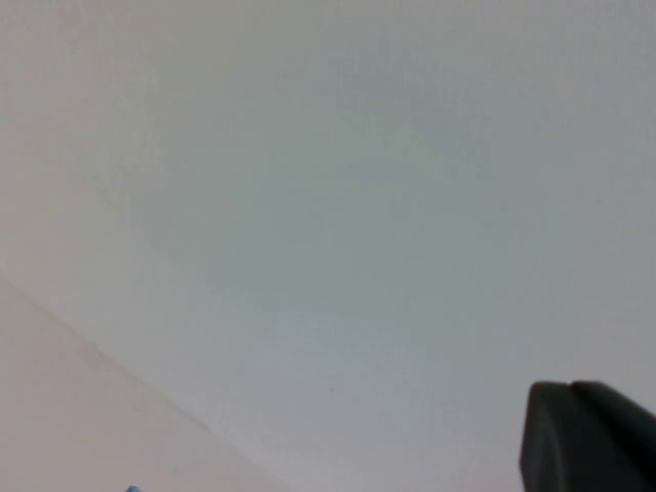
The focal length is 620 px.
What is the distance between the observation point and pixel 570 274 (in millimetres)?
408

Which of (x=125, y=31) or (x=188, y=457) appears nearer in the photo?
(x=125, y=31)

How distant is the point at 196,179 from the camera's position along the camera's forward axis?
1.449 feet

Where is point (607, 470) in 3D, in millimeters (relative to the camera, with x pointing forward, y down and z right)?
(82, 29, 38)

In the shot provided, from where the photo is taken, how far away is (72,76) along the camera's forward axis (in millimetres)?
424

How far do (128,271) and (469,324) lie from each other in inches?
10.51

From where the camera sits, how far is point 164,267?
19.09 inches

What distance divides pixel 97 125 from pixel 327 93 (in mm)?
168

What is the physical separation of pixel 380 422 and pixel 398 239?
167 mm

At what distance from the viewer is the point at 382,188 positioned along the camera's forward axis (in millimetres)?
409

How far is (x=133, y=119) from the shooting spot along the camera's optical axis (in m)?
0.43

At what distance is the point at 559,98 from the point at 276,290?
0.23 m

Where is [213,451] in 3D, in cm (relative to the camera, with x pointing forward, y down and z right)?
(58.6, 18.7, -10.0)

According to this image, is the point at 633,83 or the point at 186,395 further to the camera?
the point at 186,395

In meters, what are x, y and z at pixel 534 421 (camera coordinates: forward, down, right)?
(0.110, 0.030, 0.038)

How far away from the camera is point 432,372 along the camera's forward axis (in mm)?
470

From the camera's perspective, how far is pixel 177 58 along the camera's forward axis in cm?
40.4

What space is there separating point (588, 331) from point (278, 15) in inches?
11.44

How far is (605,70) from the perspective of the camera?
34.7 centimetres

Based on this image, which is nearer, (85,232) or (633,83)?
(633,83)

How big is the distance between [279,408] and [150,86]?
0.28 m
